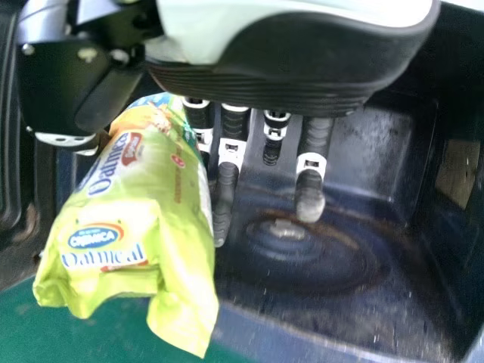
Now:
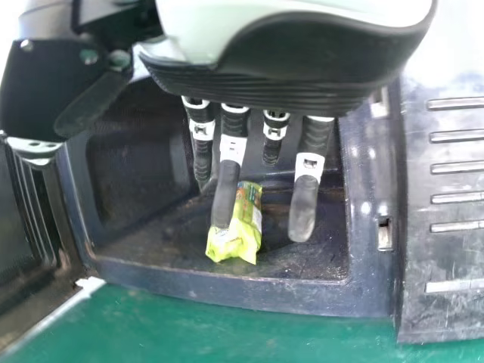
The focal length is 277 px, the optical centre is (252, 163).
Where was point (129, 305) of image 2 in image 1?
[110, 316]
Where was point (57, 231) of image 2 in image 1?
[33, 177]
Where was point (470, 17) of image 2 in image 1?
out of view
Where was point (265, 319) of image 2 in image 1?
out of view
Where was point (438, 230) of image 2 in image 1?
out of view
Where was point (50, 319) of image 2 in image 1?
out of view
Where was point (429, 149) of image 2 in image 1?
out of view
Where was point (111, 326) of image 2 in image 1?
[78, 343]
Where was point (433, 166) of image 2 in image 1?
out of view
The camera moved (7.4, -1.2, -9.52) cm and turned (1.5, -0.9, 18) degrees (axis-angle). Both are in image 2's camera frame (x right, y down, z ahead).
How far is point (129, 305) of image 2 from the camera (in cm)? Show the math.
Same point in image 1: (110, 316)
Lens distortion: too large to triangulate
Depth by eye ≈ 26.5 cm
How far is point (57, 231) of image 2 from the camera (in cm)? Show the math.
Same point in image 1: (33, 177)
Lens distortion: too large to triangulate
Depth by eye ≈ 27.6 cm
